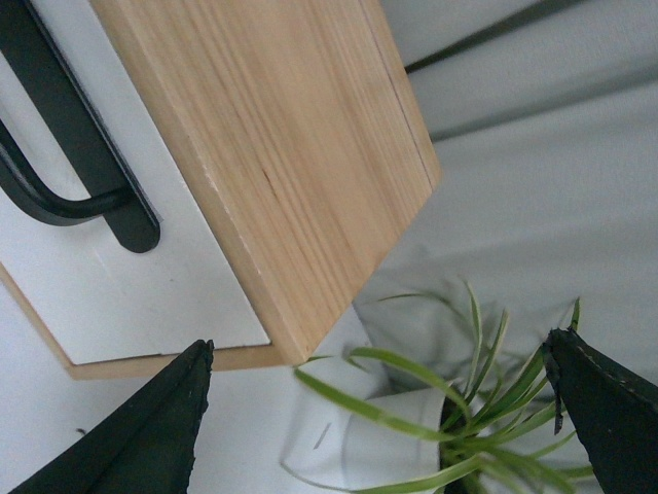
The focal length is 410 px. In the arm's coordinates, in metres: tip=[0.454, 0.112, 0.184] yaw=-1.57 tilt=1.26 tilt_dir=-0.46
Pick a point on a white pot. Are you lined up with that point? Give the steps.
White pot: pixel (350, 444)
Going straight down, the gripper lands at: (219, 368)
Error right in the picture ≈ 0.364 m
Error up in the picture ≈ 0.005 m (measured parallel to the ground, though from here the point appears below the landing spot)
Picture right, in the arm's axes = (cos(yaw), sin(yaw)) = (cos(-1.57), sin(-1.57)) = (0.001, -1.000)
Picture up, in the arm's axes = (-sin(yaw), cos(yaw)) = (1.000, 0.001)
Move = error right · picture right + error up · picture up = 0.364 · (0.001, -1.000) + 0.005 · (1.000, 0.001) = (0.005, -0.364) m
Goal = tip + move = (0.454, 0.112) + (0.005, -0.364) = (0.459, -0.252) m
Distance to move = √(0.005² + (-0.364)²) = 0.364 m
Lined up (within 0.02 m)? 0.364 ≥ 0.02, so no
